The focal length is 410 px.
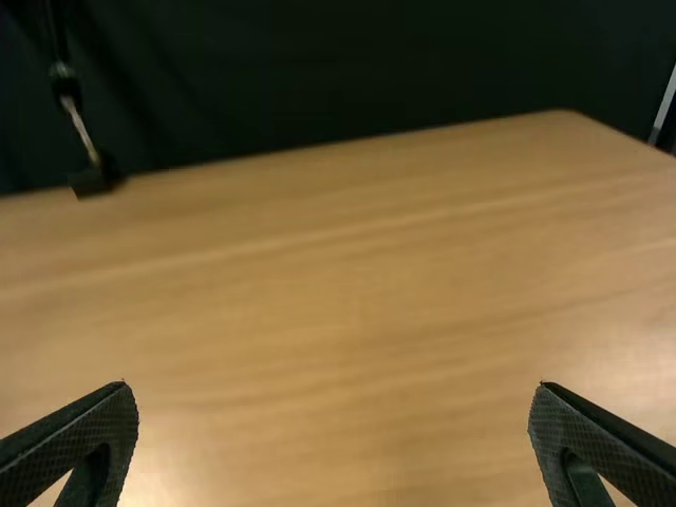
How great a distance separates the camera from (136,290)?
14.63 inches

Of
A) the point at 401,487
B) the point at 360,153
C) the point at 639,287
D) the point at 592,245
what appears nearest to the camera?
the point at 401,487

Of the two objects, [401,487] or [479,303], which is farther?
[479,303]

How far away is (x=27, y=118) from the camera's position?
623 millimetres

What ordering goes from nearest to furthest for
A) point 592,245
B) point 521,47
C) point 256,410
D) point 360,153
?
point 256,410 < point 592,245 < point 360,153 < point 521,47

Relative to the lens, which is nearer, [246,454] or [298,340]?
[246,454]

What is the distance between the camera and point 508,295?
1.046 feet

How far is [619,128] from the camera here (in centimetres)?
72.9

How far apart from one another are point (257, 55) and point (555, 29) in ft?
1.523

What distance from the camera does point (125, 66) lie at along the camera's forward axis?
61.4cm

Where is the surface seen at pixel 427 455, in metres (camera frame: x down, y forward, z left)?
(0.111, 0.226, -0.053)

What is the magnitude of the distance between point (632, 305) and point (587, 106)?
550 millimetres

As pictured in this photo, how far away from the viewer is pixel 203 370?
0.291 meters

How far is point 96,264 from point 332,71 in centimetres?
44.6

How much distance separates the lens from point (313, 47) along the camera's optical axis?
621mm

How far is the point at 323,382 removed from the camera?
27.2 cm

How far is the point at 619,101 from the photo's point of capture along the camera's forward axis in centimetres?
70.2

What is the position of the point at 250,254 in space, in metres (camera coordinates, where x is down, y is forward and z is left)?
(-0.001, 0.400, 0.078)

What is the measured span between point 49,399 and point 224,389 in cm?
12.6

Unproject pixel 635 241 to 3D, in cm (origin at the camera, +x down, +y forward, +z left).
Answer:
(-1.2, 35.6, -26.7)

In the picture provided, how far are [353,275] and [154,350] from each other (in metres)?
0.170

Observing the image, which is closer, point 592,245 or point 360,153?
point 592,245

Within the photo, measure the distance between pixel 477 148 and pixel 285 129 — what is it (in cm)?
31.5
